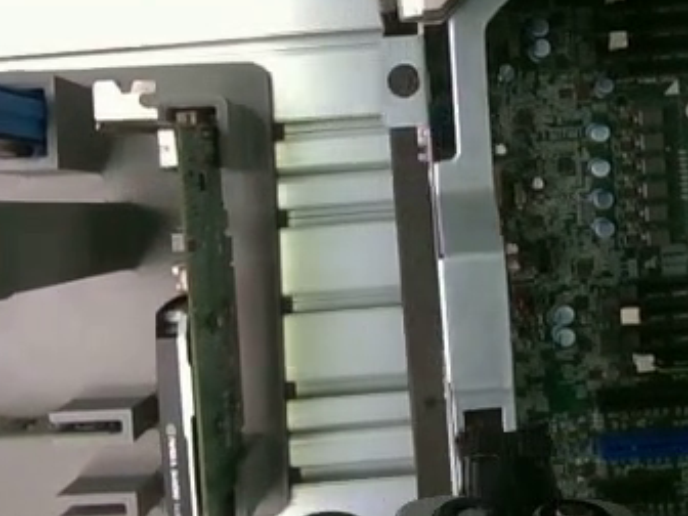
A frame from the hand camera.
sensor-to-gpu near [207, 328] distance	12.4 inches
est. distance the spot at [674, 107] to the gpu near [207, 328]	8.5 inches
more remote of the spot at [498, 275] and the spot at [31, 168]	The spot at [31, 168]
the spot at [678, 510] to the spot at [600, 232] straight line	5.1 inches
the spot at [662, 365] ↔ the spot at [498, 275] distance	6.2 inches
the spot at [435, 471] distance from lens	14.1 inches
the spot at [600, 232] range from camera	13.2 inches
